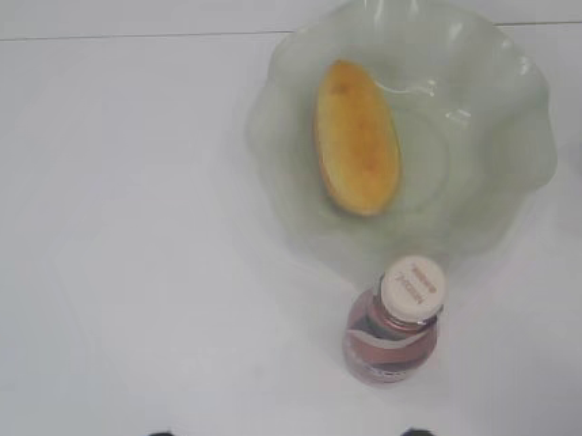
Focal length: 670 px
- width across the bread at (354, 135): 6 cm
